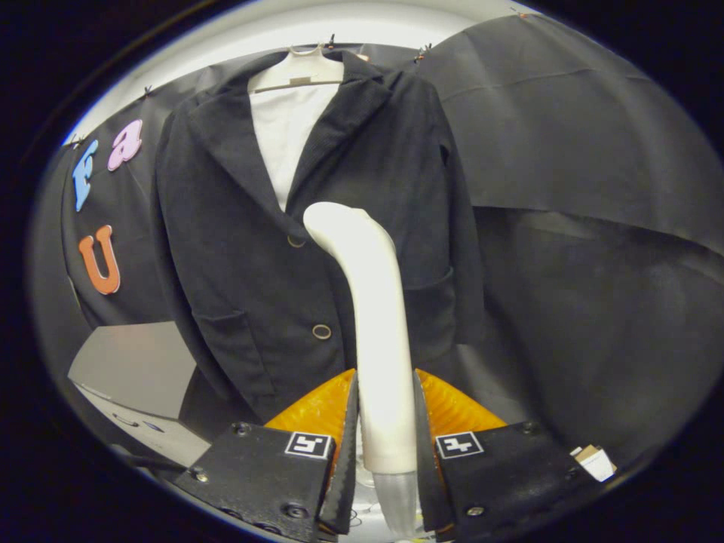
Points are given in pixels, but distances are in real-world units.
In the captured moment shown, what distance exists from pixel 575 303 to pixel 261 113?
25.96 inches

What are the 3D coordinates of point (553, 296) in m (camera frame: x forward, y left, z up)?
(0.407, -0.417, -0.061)

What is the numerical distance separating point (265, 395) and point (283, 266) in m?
0.218

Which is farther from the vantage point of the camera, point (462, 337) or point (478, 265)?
point (462, 337)

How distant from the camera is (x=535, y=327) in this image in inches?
18.58

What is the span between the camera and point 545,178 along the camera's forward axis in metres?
0.354

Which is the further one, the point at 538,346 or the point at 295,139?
the point at 538,346

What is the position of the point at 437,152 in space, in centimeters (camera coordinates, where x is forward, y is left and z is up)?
(28.0, -9.7, 18.6)

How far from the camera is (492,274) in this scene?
1.908ft

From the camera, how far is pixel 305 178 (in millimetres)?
240

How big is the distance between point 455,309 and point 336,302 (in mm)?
189

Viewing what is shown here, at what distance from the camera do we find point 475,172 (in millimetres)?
520

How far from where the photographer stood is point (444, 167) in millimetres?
295

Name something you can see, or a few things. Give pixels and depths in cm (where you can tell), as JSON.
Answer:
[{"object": "dark jacket", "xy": [256, 248], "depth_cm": 24.9}, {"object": "garment steamer", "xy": [372, 302], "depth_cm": 13.4}, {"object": "pale hanger", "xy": [297, 72]}, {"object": "white shirt", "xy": [286, 136], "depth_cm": 23.0}]

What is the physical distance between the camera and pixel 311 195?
25.2 cm

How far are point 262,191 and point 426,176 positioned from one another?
19.9cm

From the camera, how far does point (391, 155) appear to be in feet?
0.865

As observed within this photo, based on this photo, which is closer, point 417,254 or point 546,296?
point 417,254
